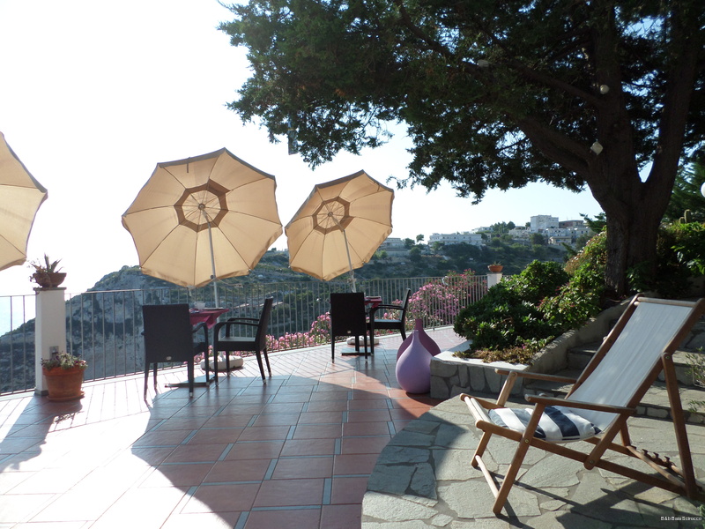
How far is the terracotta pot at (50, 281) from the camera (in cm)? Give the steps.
Opposite edges: (31, 278), (65, 279)
Physical size ≈ 34.8 cm
Size in the image = √((65 - 31)² + (279 - 278)²) = 34 px
Focal length ≈ 510 px
Depth = focal length · physical size / size in the image = 510 · 34.8 / 34 = 522.0 cm
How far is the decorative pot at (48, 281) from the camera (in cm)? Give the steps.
Opposite edges: (30, 278), (64, 280)
Physical size ≈ 34.9 cm
Size in the image = √((64 - 30)² + (280 - 278)²) = 34 px
Depth = focal length · physical size / size in the image = 510 · 34.9 / 34 = 523.5 cm
